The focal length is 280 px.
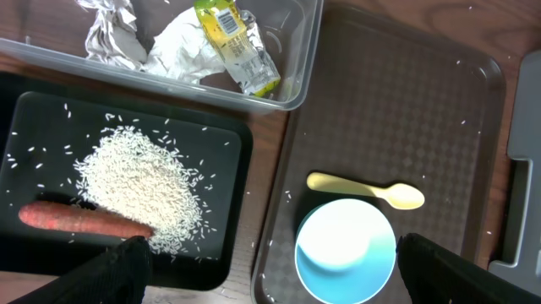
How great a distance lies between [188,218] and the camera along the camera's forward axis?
12.71 inches

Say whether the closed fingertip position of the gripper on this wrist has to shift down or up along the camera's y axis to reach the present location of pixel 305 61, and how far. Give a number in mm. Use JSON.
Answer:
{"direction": "up", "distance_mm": 120}

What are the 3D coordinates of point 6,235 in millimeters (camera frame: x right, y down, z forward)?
(-284, 89, 291)

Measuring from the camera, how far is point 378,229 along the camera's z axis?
0.328 metres

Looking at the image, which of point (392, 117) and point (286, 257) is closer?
point (286, 257)

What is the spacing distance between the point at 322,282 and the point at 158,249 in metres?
0.199

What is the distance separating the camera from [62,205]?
0.291m

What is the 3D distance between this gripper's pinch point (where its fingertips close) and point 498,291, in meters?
0.062

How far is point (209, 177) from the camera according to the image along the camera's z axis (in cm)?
32.9

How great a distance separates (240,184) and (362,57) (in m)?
0.234

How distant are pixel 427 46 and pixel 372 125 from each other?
0.145 m

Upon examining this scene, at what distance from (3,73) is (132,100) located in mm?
128

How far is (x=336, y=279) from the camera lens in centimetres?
34.2

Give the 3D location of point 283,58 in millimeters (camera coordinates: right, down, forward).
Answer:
(14, -119, 348)

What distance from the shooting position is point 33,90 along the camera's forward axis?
0.984 ft

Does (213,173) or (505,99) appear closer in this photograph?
(213,173)

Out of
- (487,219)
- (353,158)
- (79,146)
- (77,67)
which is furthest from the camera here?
(487,219)

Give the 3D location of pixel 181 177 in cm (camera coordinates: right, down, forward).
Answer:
(-10.8, 3.0, 32.3)

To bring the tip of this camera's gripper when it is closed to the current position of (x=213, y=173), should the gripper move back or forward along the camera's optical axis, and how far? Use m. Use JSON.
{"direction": "forward", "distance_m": 0.235}

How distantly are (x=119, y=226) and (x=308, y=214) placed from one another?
0.218 meters

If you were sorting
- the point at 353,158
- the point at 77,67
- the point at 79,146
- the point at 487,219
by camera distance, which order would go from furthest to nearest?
1. the point at 487,219
2. the point at 353,158
3. the point at 79,146
4. the point at 77,67

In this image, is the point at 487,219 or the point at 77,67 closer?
the point at 77,67

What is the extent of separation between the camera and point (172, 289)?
0.310 metres

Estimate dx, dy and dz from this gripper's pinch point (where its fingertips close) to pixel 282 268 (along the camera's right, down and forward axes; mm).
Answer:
(13, 111, 245)

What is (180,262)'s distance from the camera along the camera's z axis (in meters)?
0.319

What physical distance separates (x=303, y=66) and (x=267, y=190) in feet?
0.512

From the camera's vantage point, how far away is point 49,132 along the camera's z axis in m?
0.302
